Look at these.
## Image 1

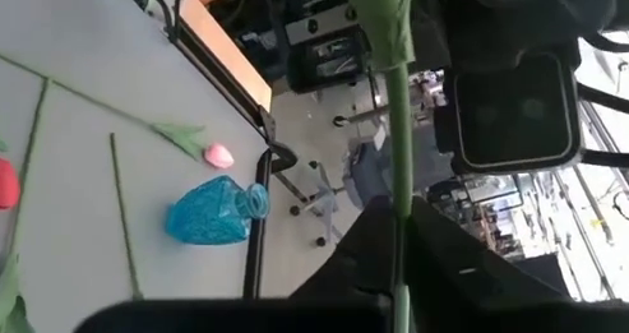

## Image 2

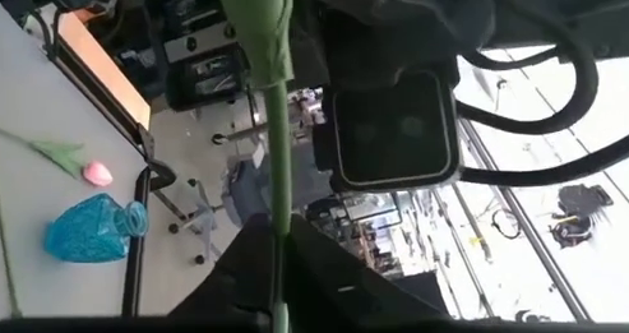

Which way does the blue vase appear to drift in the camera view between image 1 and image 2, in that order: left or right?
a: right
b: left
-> b
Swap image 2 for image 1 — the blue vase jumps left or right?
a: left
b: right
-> b
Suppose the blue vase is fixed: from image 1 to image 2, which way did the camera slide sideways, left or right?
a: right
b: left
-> a
